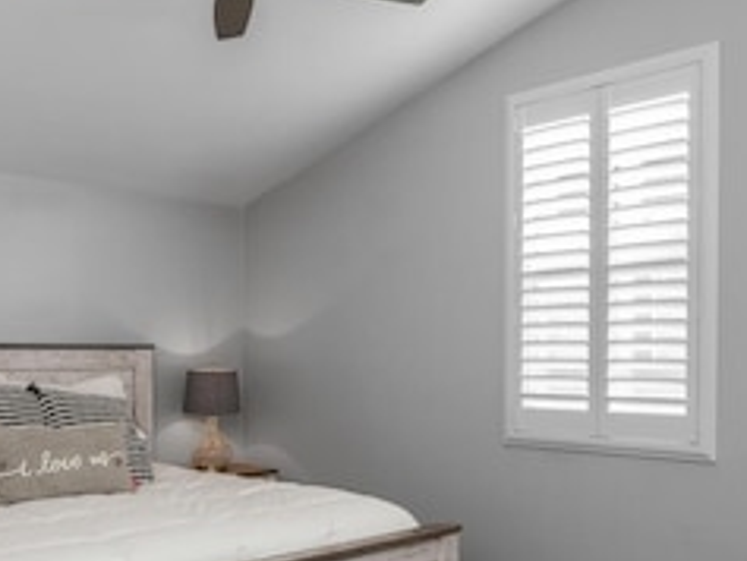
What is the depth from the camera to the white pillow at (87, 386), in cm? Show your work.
Edges: (39, 383), (129, 392)
Physical size across the line of sight ~ 41.5 cm
Size in the image = sqrt((129 - 39)**2 + (392 - 383)**2) = 90 px
Focal length ~ 920 px
Distance from the camera = focal length * physical size / size in the image = 920 * 41.5 / 90 = 424.2 cm
